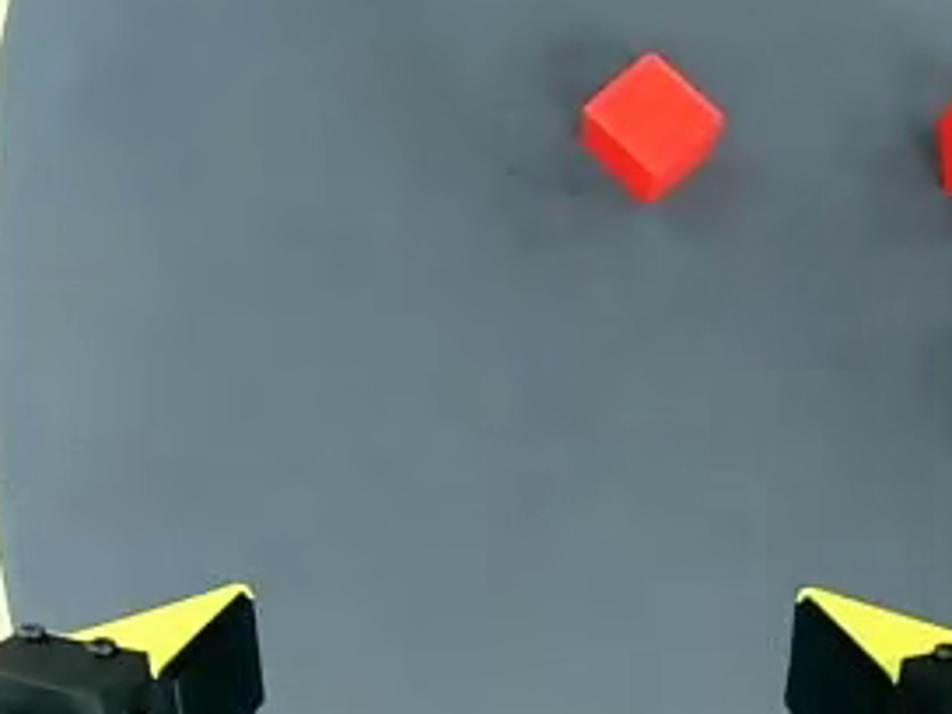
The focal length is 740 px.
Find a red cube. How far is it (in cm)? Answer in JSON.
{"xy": [645, 124], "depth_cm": 20.8}
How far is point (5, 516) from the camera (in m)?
0.235
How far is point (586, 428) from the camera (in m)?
0.225
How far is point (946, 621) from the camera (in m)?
0.205
